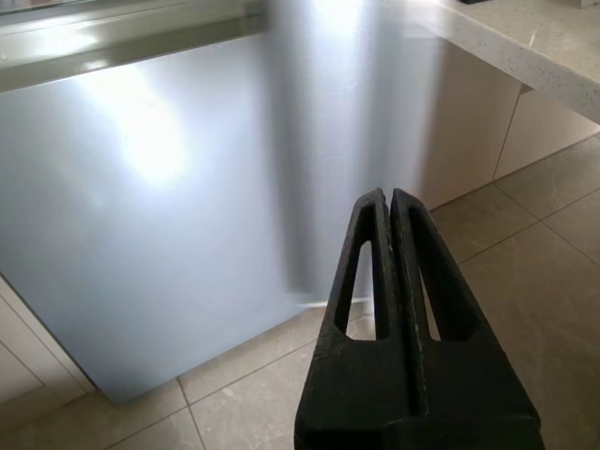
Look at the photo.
Prompt: I'd like the distance from the camera to the bottom panel at (111, 209). Roughly is fine. Tell me briefly.
Response: Approximately 76 cm.

Prompt: Work out how far the spot at (569, 201) is from the bottom panel at (111, 209). Roughly is fine. Tell me briefly.
Response: About 145 cm apart.

Prompt: Depth to the spot at (123, 114), please. Roughly is fine. Answer in a sentence.
Response: That's 67 cm.

Prompt: Would you say the spot at (569, 201) or the spot at (214, 431) is farther from the camera? Answer in a sentence.
Response: The spot at (569, 201) sits farther back.

Prompt: Give the 3D distance separating the spot at (242, 171) and the spot at (214, 431). Roughly is fine. Tell me briefly.
Response: Looks like 63 cm.

Prompt: What is the depth value of the spot at (323, 271)? Roughly is fine. Answer in a sentence.
Response: The spot at (323, 271) sits about 115 cm away.

Prompt: Between the spot at (227, 249) and the spot at (214, 409), what's closest to the camera? Tell me briefly.
Response: the spot at (227, 249)

Prompt: I'd like the distance from the camera to the spot at (242, 171). Roughly is fine. Answer in a sentence.
Response: It's 83 cm away.

